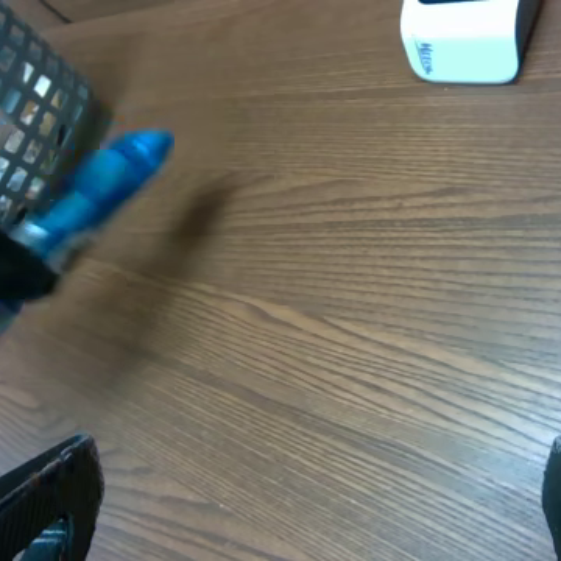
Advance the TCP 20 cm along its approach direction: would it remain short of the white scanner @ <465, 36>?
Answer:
Yep.
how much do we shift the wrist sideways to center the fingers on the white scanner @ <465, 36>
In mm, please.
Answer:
Right 103 mm.
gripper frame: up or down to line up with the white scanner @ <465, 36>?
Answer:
Up.
